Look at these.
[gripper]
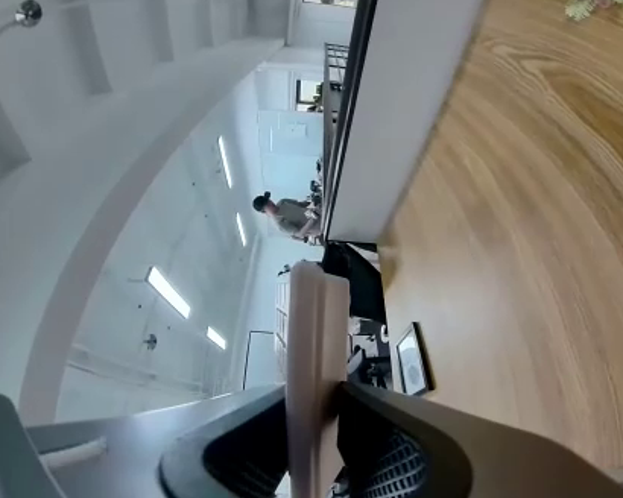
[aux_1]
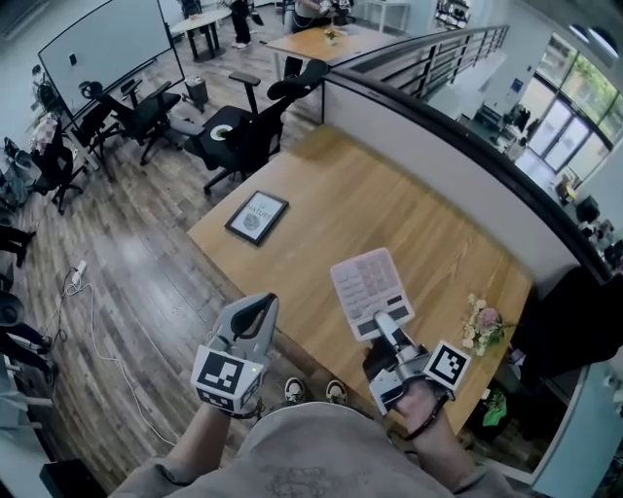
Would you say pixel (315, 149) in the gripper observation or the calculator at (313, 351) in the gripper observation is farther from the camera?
Pixel (315, 149) in the gripper observation.
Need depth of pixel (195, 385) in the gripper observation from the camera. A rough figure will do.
Roughly 4.4 m.
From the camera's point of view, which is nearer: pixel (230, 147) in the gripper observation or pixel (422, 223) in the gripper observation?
Pixel (422, 223) in the gripper observation.
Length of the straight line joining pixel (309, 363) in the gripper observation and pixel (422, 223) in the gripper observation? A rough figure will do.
Roughly 0.7 m.
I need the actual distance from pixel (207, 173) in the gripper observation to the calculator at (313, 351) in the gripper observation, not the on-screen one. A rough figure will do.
Roughly 6.1 m.
